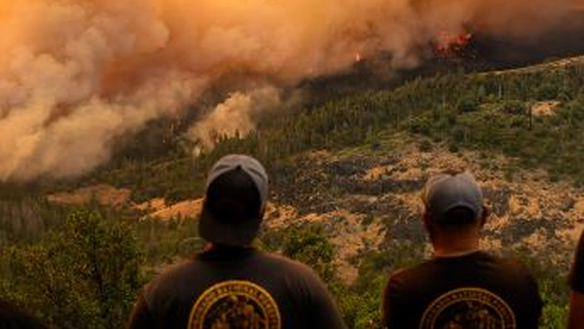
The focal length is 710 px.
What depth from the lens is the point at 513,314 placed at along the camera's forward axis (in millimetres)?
4909

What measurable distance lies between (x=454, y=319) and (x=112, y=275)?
2613 cm

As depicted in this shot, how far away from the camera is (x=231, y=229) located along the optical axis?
416 cm

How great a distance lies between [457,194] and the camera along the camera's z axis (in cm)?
495

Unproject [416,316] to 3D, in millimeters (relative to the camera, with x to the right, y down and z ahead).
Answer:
(840, 1024, 4926)

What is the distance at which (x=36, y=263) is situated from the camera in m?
29.0

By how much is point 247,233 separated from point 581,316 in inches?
95.8

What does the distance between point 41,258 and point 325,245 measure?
1524 centimetres

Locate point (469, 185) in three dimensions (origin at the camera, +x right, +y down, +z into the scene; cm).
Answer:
(124, 14, 507)

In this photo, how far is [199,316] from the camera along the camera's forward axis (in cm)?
408

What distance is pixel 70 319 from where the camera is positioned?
2865 centimetres

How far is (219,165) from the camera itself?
4412mm

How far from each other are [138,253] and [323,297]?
87.7 ft

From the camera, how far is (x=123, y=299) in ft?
95.2

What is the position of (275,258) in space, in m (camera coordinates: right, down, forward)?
(-0.10, 0.55, 4.23)

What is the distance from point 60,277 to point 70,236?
5.45ft

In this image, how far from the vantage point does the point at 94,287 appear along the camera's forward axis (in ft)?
95.7
